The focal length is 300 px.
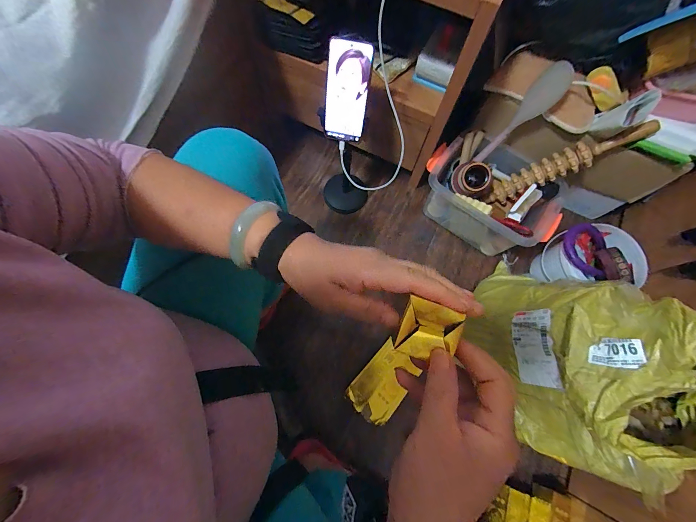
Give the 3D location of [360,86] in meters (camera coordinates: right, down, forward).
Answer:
(0.022, -0.304, 0.518)

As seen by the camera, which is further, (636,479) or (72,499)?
(636,479)

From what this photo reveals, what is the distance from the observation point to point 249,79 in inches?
28.02

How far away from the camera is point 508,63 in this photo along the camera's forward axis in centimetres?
57.9

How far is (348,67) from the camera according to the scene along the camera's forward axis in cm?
50.4

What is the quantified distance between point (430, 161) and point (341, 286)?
1.867 feet

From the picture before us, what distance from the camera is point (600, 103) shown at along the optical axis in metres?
0.570

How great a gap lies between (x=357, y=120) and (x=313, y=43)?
195 mm

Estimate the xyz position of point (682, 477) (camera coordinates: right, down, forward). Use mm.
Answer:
(447, 290, 397)

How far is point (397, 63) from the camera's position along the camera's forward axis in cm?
61.3

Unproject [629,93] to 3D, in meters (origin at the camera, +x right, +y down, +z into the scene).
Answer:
(0.541, -0.322, 0.571)

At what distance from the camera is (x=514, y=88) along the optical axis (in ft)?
1.969

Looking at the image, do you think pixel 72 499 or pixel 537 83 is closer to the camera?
pixel 72 499

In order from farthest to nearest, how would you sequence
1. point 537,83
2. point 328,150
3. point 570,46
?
point 328,150, point 537,83, point 570,46

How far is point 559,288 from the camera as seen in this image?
51.8cm

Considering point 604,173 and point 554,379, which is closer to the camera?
point 554,379

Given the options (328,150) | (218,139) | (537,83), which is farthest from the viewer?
(328,150)

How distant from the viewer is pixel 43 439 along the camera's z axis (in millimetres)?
150

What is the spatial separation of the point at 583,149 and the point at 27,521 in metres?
0.827

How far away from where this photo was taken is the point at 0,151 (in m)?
0.187

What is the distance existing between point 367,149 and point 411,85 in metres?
0.193

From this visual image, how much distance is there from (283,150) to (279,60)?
10.12 inches

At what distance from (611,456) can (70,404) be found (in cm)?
59.7
